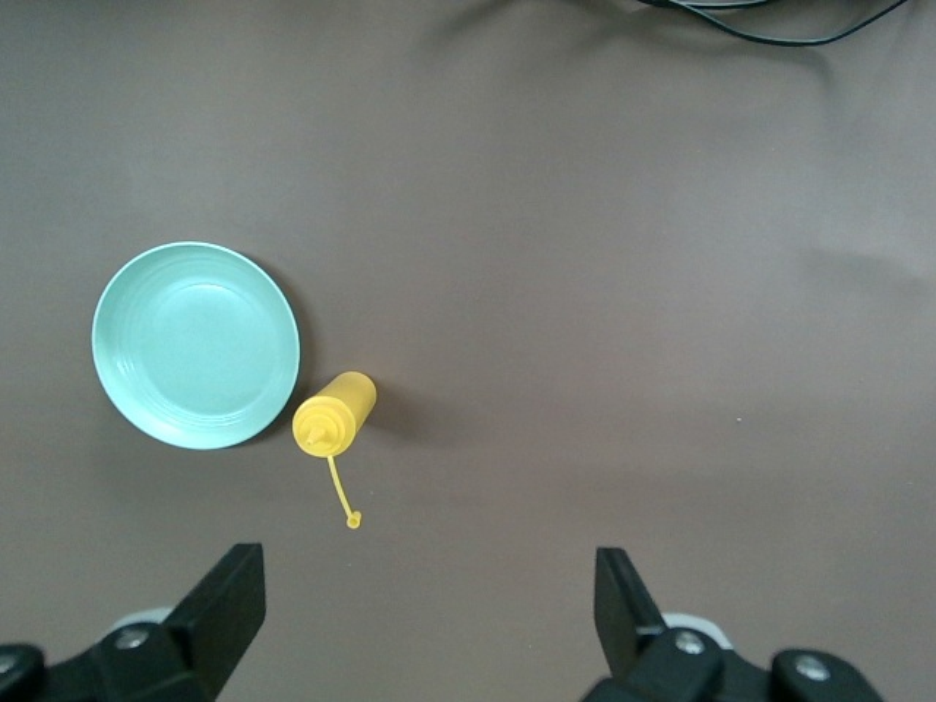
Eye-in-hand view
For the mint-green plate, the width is 20.1 cm.
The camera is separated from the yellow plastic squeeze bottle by 42.3 cm.
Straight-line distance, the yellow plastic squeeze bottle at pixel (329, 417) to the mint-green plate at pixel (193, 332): 22.9 cm.
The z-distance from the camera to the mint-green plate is 56.0 cm.
